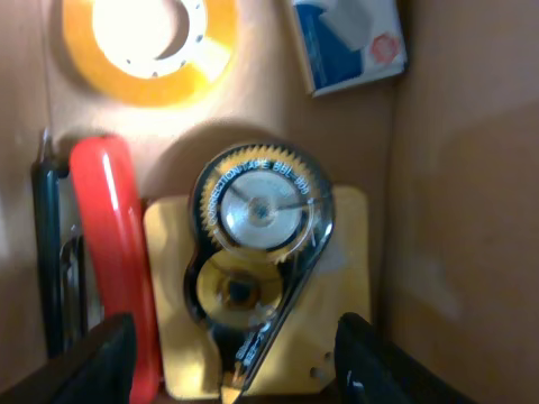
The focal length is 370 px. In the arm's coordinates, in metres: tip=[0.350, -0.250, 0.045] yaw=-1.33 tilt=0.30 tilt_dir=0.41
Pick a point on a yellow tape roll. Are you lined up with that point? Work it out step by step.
Yellow tape roll: at (152, 83)
Spot straight below the gripper: (234, 288)
Gap right in the picture ≈ -0.029 m
Gap up in the picture ≈ 0.068 m
Picture right, in the arm's axes = (cos(yaw), sin(yaw)) = (cos(-1.33), sin(-1.33)) = (0.238, -0.971)
Picture up, in the arm's axes = (-sin(yaw), cos(yaw)) = (0.971, 0.238)
Move = gap right * picture right + gap up * picture up = -0.029 * (0.238, -0.971) + 0.068 * (0.971, 0.238) = (0.059, 0.044) m
New position = tip + move = (0.350, -0.250) + (0.059, 0.044) = (0.409, -0.206) m
Distance to move = sqrt(0.059^2 + 0.044^2) = 0.074 m
Lined up (within 0.02 m)? 0.074 >= 0.02, so no
